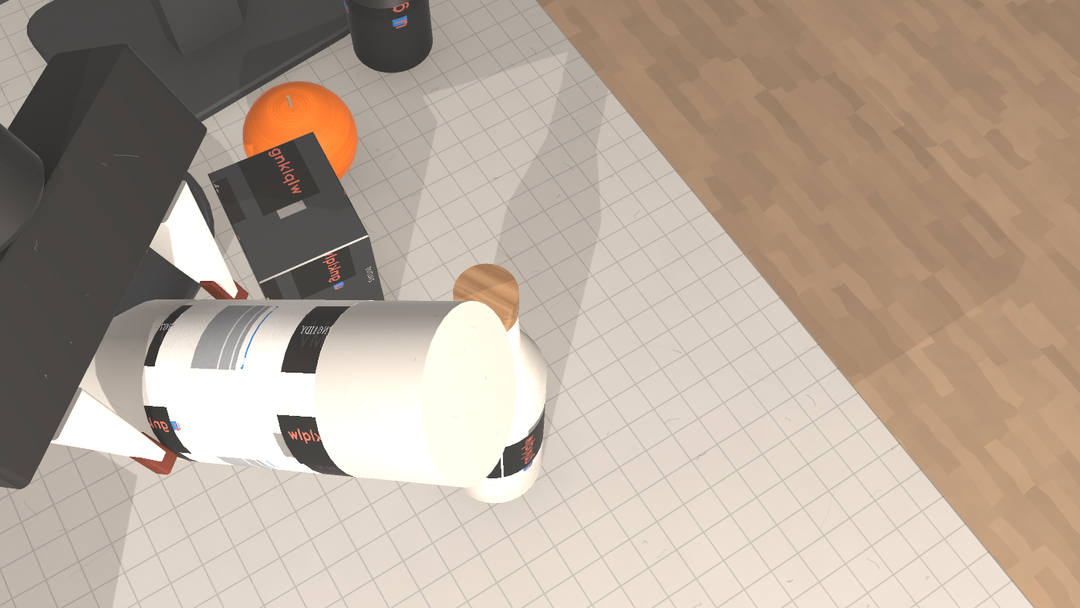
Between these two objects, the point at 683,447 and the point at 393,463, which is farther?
the point at 683,447

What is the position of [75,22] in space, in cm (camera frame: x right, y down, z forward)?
(-36.3, -22.0, 83.3)

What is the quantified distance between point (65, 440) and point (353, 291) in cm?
33.8

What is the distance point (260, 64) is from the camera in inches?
32.19

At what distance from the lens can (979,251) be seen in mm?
1499

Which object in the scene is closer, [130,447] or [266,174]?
[130,447]

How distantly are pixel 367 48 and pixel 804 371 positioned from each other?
15.67 inches

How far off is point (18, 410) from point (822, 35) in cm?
155.7

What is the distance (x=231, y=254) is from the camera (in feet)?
2.471

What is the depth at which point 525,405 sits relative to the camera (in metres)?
0.551

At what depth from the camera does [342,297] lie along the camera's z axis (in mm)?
661

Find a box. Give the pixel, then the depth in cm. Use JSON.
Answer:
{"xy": [298, 224], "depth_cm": 62.0}

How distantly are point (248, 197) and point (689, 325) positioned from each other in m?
0.305

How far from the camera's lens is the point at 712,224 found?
772 mm

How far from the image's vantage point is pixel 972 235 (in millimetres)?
1511

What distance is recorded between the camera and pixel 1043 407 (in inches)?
54.88

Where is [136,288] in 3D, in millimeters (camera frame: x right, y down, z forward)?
(-279, -11, 735)
